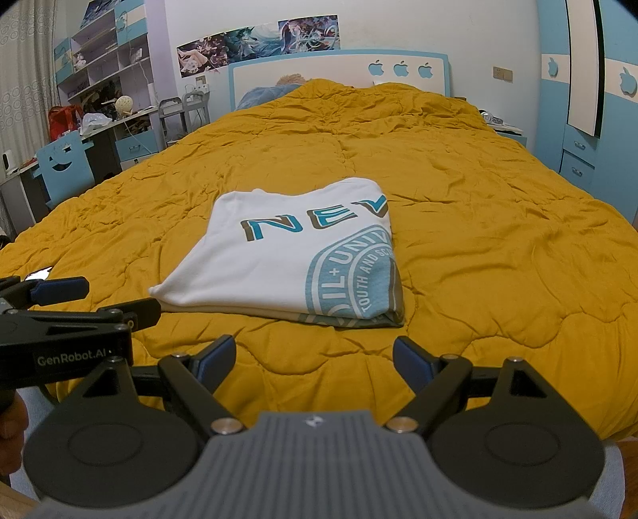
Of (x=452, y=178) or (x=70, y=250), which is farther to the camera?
(x=452, y=178)

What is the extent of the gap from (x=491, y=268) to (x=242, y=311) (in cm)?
26.7

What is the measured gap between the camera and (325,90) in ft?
4.913

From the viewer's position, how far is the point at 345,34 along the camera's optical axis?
1.622 meters

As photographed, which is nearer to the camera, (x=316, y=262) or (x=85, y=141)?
(x=316, y=262)

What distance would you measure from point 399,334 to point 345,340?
4.6 cm

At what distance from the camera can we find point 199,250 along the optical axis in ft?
1.037

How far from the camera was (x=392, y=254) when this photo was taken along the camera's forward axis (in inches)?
11.59

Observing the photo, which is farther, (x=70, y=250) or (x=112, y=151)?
(x=112, y=151)

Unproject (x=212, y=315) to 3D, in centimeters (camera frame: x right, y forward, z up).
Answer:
(-9.4, 26.0, -4.2)

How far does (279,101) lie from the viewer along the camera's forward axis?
1464 mm

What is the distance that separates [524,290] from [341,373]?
0.675 ft

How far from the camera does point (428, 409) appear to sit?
6.3cm

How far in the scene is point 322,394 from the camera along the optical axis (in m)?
0.198

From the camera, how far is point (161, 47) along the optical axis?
162.6cm

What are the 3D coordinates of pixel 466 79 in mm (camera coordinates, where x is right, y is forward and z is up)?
(1122, 1663, 1405)

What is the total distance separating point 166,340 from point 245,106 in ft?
5.407

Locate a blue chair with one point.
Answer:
(66, 165)
